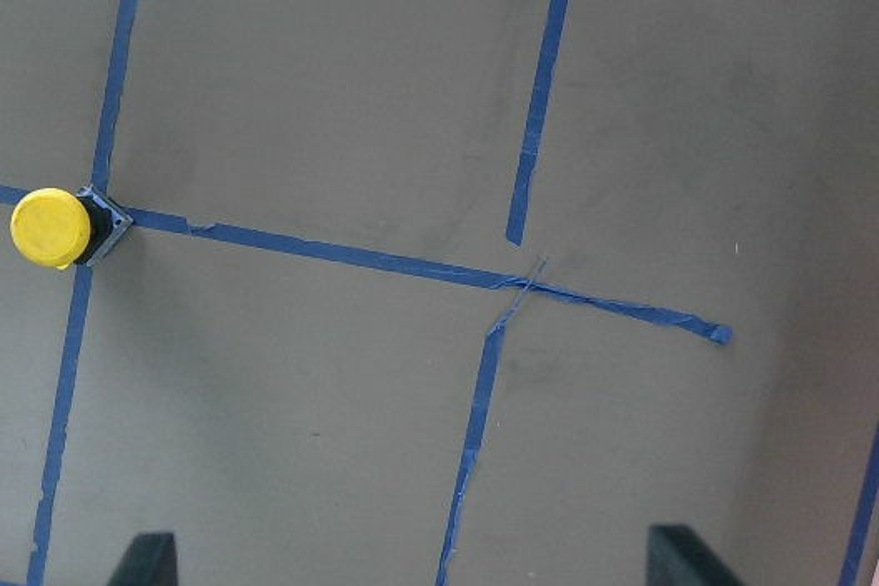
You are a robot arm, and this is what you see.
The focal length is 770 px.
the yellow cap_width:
3.8 cm
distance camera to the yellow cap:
37.4 cm
